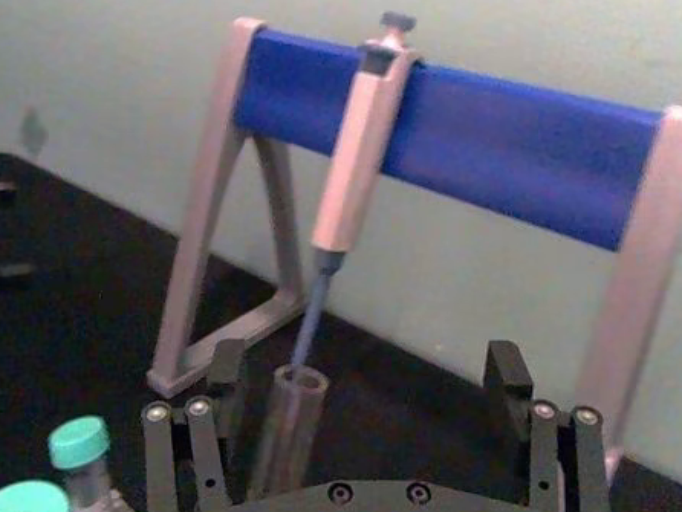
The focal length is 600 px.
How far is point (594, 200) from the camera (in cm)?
28.4
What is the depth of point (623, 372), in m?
0.275
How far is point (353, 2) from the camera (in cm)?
47.7
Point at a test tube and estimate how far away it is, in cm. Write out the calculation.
Location: (300, 385)
Endpoints: (263, 429), (312, 440)
Span in the image = √((312 - 263)² + (440 - 429)²) = 50 px
Actual span ≈ 1.7 cm
Distance = focal length · actual span / span in the image = 600 · 1.7 / 50 = 20.4 cm
